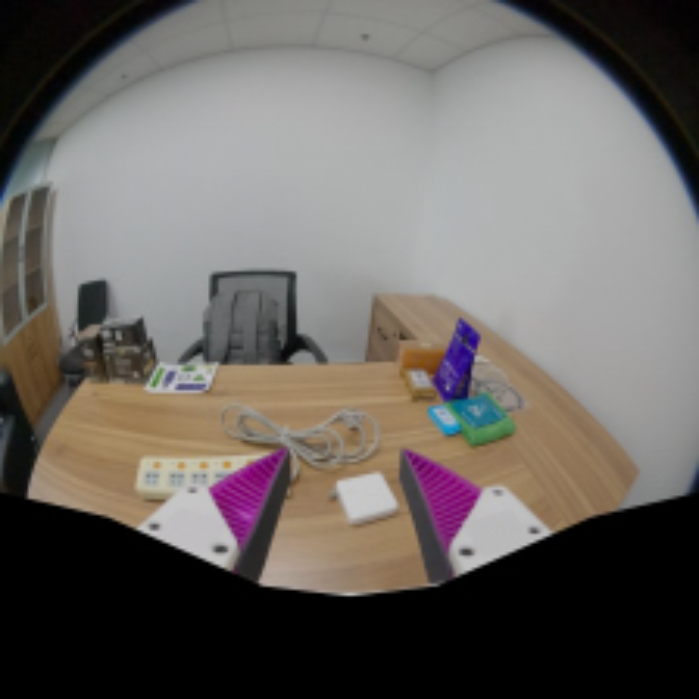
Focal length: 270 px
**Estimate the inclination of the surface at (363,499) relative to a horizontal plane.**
1 deg

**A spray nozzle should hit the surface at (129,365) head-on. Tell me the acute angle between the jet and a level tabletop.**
3 deg

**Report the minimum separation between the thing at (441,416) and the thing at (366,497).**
7.8 inches

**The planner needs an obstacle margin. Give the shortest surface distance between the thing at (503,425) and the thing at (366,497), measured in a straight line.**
8.6 inches

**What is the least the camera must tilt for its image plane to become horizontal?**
63 deg

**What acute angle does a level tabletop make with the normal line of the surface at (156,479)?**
89 deg

